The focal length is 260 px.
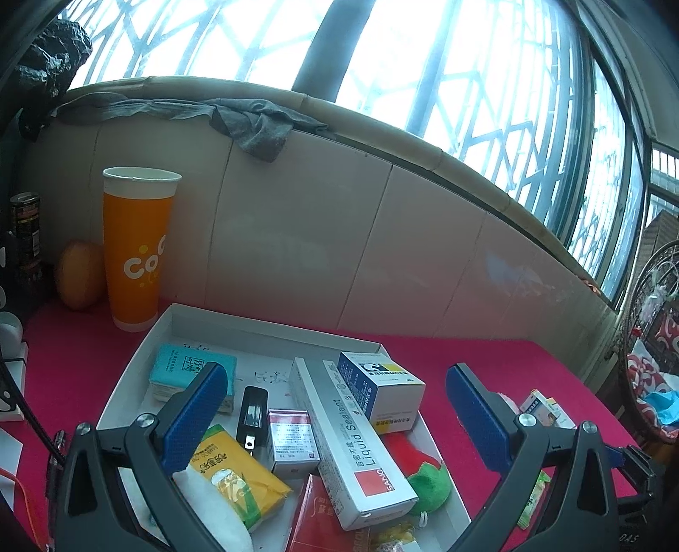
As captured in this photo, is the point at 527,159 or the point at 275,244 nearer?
the point at 275,244

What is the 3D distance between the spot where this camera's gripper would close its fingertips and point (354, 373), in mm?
102

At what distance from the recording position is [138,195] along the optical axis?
0.16m

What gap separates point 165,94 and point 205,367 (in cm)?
32.2

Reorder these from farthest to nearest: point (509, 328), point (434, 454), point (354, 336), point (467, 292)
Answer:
point (509, 328) → point (467, 292) → point (354, 336) → point (434, 454)

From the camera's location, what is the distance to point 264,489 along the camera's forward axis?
12.1 cm

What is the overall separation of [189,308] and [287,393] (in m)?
0.13

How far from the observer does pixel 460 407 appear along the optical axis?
0.290 feet

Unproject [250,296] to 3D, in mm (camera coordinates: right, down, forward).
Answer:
(-112, 11, 330)

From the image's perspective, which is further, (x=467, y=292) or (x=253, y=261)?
(x=467, y=292)

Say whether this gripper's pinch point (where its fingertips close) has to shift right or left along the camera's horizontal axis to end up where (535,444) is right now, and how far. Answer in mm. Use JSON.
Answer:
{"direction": "right", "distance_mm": 57}

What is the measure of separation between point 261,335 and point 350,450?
0.532 feet

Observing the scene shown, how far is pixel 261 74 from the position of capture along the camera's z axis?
367 mm

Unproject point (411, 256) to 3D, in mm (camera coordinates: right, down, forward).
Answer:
(109, -46, 370)

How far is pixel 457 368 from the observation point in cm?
9.8

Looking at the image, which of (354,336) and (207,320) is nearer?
(207,320)

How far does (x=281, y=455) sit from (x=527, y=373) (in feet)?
1.72

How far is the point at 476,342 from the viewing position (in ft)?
1.63

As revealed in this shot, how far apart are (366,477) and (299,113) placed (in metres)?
0.35

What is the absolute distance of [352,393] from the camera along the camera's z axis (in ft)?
0.71

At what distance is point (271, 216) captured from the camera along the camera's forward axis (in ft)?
0.97

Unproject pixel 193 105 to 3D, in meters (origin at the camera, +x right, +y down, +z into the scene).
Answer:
(-0.161, -0.206, 0.209)

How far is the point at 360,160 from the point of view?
0.29 meters

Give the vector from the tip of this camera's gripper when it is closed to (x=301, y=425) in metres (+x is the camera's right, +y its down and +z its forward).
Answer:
(-0.025, 0.067, 0.045)

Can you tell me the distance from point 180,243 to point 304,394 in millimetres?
227

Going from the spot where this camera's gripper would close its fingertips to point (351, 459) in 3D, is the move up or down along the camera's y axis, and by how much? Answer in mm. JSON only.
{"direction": "down", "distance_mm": 74}

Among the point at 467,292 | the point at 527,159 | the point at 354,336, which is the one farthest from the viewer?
the point at 527,159
